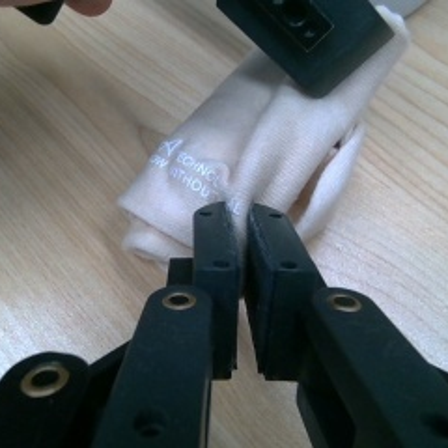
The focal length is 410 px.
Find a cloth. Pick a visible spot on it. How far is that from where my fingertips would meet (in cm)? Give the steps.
Where the fingertips would meet: pixel (234, 247), depth ≈ 11.2 cm
Cloth: pixel (266, 144), depth ≈ 9.2 cm
Forward = object depth − fingertip depth = 9.2 − 11.2 = -2.0 cm
Right of the fingertips ≈ 0.6 cm
Down from the fingertips ≈ -2.5 cm
Straight-line distance = √(forward² + right² + down²) = √((-2.0)² + 0.6² + (-2.5)²) = 3.3 cm
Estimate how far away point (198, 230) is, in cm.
8.5
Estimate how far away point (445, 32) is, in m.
0.17
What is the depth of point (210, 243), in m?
0.08
